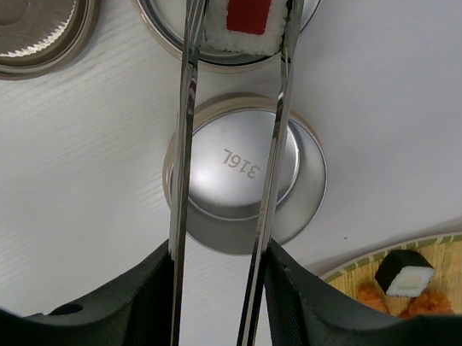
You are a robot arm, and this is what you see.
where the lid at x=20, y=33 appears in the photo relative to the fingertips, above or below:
above
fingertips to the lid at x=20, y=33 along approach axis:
135mm
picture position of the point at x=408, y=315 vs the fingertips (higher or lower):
lower
